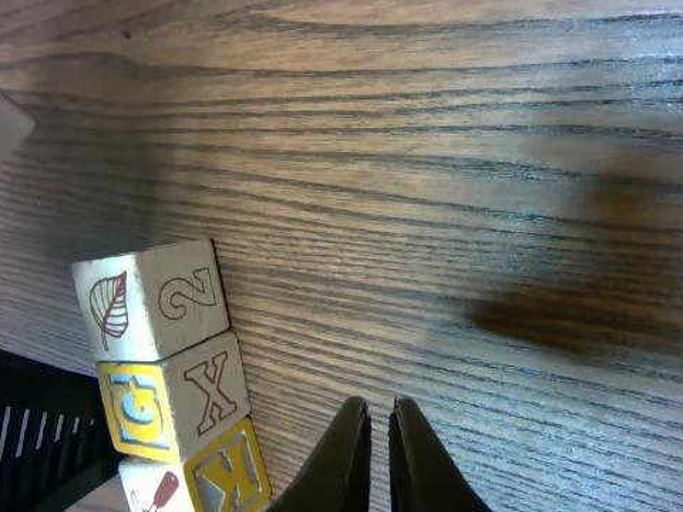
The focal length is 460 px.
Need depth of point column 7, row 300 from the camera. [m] Close to 0.224 metres.
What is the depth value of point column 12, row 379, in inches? Looks like 4.8 inches.
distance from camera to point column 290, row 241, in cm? Approximately 13.7 centimetres.
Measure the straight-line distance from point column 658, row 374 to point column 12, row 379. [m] Roughly 0.154 metres.
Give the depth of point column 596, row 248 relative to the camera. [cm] 9.6 centimetres.
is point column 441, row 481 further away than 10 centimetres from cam no
